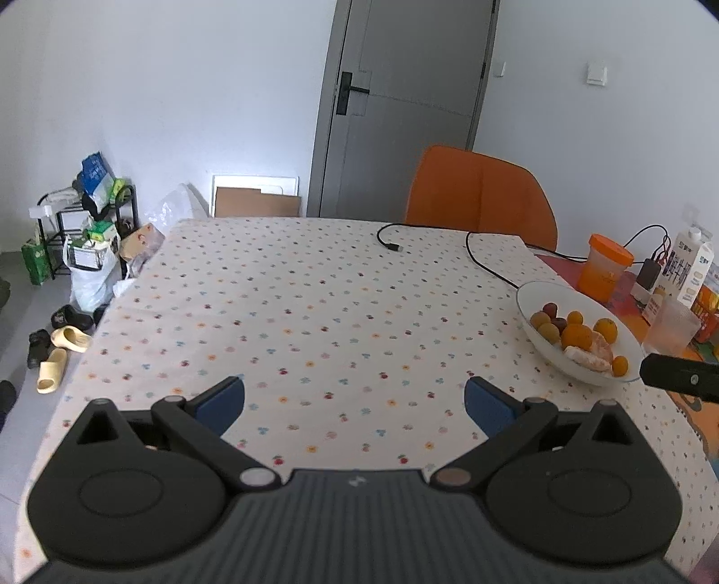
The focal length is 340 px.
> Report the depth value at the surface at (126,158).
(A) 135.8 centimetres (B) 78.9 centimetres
(A)
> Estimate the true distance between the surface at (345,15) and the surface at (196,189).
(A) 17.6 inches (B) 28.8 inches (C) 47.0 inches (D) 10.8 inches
(C)
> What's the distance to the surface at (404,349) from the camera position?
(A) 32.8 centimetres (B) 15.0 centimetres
(A)
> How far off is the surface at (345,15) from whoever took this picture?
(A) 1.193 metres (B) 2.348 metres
(A)
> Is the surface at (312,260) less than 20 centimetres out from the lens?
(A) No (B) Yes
(A)
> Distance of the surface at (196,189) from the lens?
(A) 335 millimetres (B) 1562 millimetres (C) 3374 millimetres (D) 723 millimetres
(B)
